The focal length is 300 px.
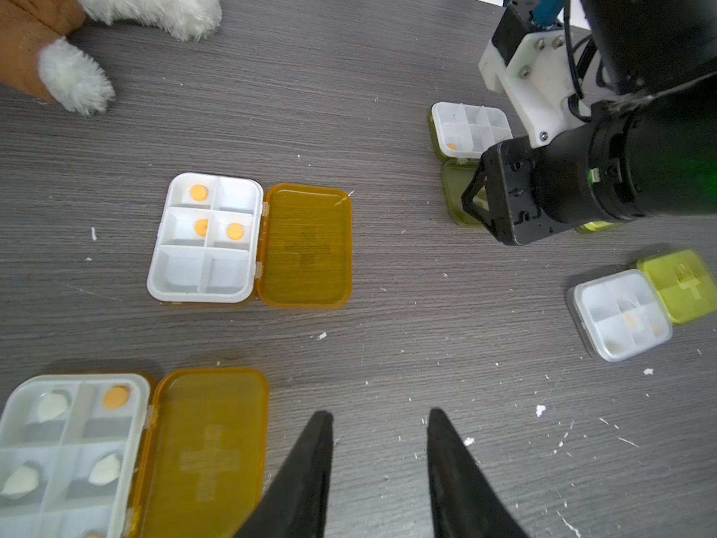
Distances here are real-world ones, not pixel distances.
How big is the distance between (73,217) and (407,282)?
25.4cm

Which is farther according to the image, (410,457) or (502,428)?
(502,428)

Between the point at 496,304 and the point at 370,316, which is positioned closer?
the point at 370,316

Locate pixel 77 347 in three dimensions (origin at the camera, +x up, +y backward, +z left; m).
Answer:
(-0.046, -0.200, 0.177)

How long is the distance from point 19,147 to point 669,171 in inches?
15.82

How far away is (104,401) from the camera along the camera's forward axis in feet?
0.604

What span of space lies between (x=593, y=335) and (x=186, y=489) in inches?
13.51

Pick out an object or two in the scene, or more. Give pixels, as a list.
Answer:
- clear-lidded pillbox [622, 314]

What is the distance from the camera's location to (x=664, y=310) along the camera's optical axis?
290mm

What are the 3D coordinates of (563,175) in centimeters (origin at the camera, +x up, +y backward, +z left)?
(5.2, -16.9, -12.1)

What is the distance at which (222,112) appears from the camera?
0.278 m

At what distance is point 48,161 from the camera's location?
0.760ft

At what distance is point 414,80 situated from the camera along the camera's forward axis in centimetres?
35.2

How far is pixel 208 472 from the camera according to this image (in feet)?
0.620

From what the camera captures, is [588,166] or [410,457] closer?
[588,166]

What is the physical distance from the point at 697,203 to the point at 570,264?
7.97 inches

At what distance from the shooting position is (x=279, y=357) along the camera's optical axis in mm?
222

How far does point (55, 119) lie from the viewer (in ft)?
0.798
